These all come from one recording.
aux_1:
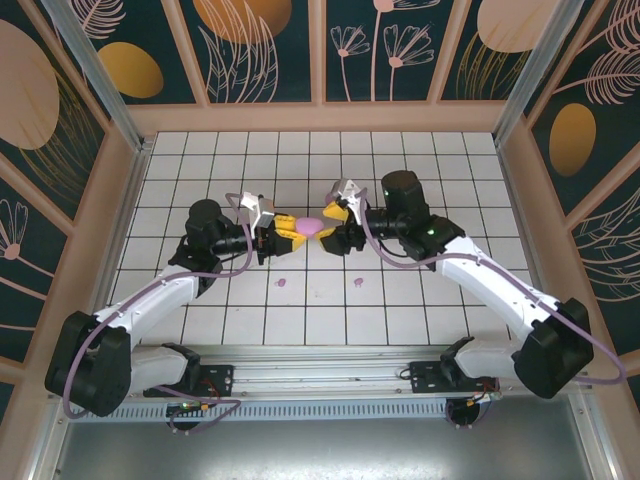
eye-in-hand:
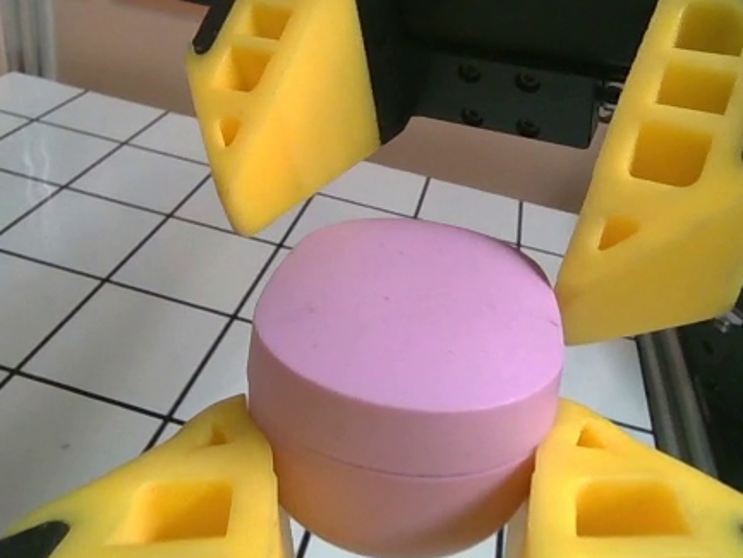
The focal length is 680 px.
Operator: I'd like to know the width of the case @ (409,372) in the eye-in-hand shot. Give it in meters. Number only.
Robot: 0.036
